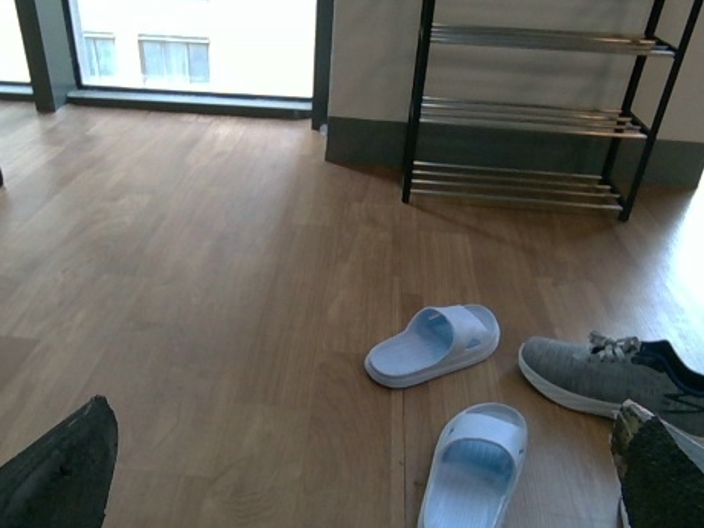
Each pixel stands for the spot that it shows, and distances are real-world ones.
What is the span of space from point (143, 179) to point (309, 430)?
884 millimetres

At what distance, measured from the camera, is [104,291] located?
0.982 m

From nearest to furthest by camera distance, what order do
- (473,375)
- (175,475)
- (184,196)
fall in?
1. (175,475)
2. (473,375)
3. (184,196)

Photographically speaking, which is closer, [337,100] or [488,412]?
[488,412]

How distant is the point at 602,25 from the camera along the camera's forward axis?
131.6 centimetres

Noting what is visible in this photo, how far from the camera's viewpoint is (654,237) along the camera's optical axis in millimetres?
1219

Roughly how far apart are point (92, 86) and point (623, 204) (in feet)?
5.280

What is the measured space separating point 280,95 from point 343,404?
134.5 centimetres

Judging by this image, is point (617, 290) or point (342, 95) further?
point (342, 95)

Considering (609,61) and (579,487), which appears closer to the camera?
(579,487)

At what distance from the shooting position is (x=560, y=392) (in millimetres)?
792

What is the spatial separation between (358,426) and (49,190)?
975mm

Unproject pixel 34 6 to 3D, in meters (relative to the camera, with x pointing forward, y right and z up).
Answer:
(1.705, -0.912, 0.740)

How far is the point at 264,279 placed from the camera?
1.032m

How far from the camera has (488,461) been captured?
2.203 feet

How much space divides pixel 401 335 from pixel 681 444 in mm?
766

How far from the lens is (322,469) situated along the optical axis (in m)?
0.697

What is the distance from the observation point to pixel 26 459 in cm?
7.7

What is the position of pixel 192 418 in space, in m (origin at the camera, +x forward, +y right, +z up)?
(0.749, -0.202, -0.195)

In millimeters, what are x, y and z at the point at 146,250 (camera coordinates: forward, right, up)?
(1111, -383, 26)

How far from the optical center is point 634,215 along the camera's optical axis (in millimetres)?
1305

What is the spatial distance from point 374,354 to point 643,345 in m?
0.340

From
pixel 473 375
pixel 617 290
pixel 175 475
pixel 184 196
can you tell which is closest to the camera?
pixel 175 475
